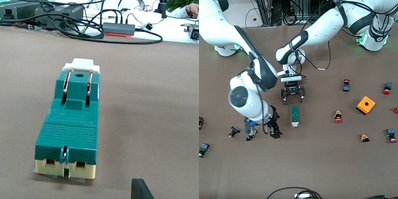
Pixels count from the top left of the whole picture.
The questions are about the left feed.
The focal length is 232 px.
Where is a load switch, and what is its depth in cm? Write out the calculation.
Position in the image: (68, 126)
Edges: (46, 115), (98, 120)
Span in the image = sqrt((98 - 46)**2 + (120 - 115)**2) = 52 px
True span ~ 4.3 cm
Depth = focal length * true span / span in the image = 232 * 4.3 / 52 = 19.2 cm
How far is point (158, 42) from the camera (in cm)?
59.0
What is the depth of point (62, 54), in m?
0.456
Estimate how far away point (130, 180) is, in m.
0.171
